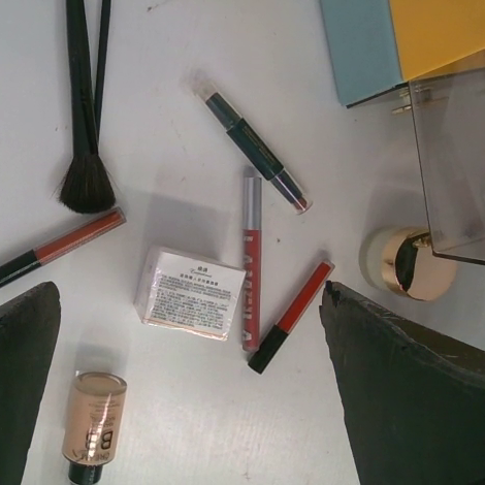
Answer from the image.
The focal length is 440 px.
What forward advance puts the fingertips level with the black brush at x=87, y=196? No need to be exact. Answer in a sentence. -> The black brush at x=87, y=196 is 5 in ahead.
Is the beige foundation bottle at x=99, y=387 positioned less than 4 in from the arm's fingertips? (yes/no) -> no
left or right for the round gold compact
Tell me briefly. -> From what I can see, right.
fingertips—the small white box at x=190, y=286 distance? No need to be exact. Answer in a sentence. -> I'd put it at 5 in.
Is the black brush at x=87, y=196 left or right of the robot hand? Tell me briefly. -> From what I can see, left.
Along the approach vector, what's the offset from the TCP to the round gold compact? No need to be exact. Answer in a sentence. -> The round gold compact is 4 in ahead.
